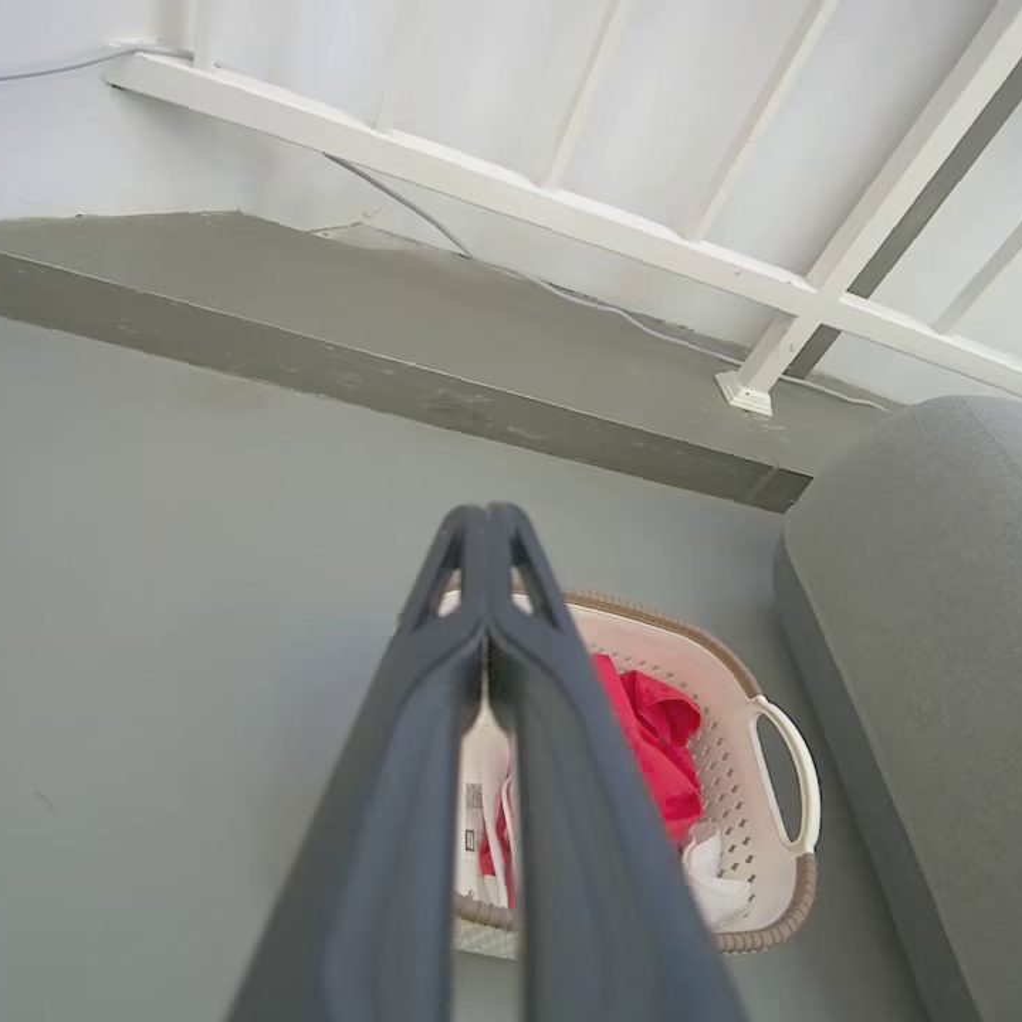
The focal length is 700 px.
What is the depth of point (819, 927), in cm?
54.2
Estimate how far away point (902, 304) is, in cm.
107.9
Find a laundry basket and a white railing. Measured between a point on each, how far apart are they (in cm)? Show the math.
Laundry basket: pixel (653, 643), depth ≈ 54.2 cm
White railing: pixel (186, 83), depth ≈ 68.5 cm
Offset in the image plane ≈ 67.8 cm
Depth offset = 68.5 − 54.2 = 14.3 cm
Straight-line distance = √(offset in the image plane² + depth offset²) = √(67.8² + 14.3²) = 69.3 cm
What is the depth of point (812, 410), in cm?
105.6
